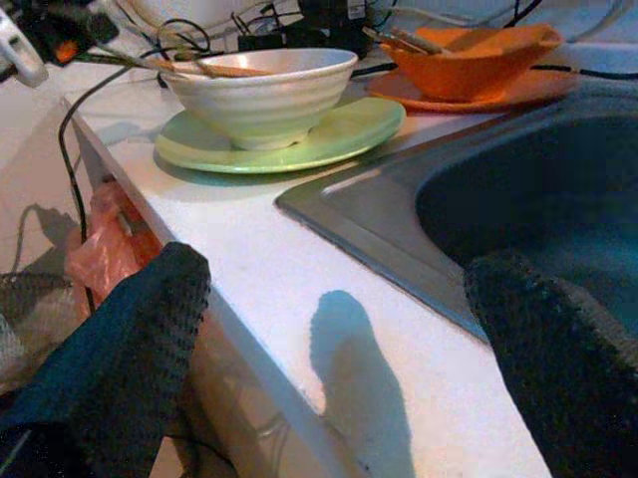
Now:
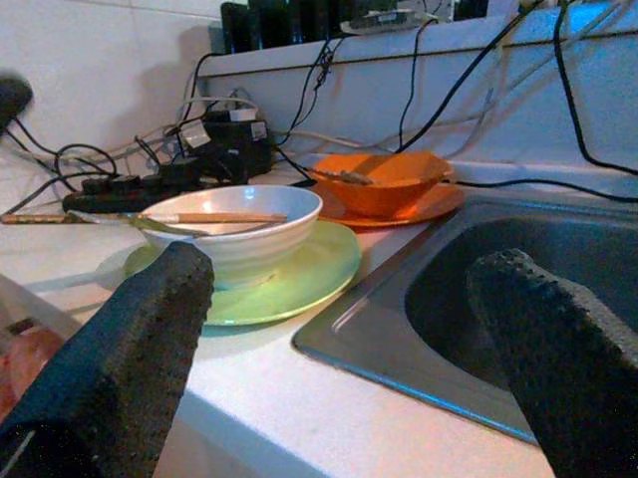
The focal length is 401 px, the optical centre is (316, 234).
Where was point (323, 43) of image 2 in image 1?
out of view
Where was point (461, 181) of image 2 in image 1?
[586, 70]
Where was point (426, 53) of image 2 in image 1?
out of view
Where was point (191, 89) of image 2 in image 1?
out of view
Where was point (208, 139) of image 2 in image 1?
[301, 17]
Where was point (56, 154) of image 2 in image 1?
[158, 28]
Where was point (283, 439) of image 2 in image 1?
[213, 272]
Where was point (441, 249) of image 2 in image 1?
[509, 138]
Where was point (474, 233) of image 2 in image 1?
[569, 128]
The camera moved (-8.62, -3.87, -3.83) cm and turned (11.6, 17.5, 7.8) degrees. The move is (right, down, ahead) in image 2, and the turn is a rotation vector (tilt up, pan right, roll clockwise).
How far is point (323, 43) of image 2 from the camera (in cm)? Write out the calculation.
In image 1: out of view, so can't triangulate
Depth by eye ≈ 67.7 cm
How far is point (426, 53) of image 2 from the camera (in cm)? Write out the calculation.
In image 1: out of view, so can't triangulate
Depth by eye ≈ 58.3 cm
